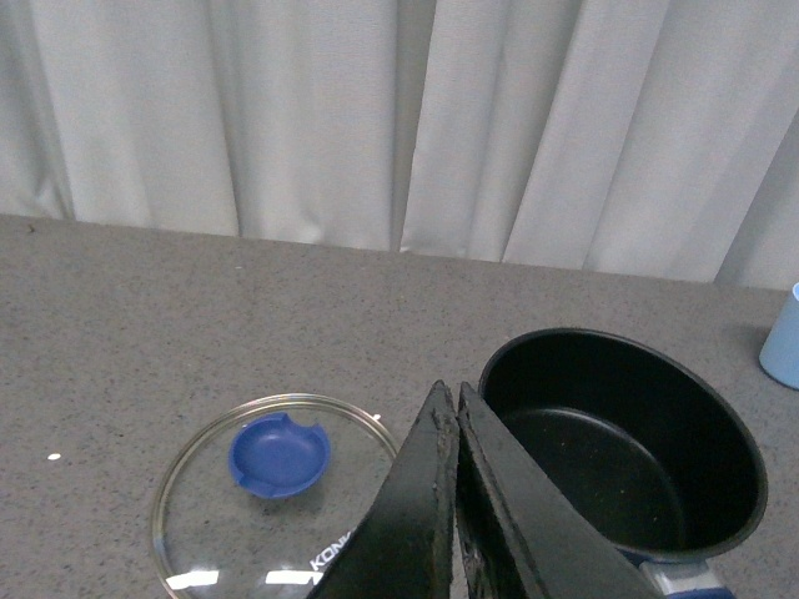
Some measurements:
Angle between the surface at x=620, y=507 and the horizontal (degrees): 4
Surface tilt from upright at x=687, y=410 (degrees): 9
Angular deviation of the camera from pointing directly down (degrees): 54
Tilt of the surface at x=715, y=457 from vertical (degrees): 10
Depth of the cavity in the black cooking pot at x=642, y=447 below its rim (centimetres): 8.2
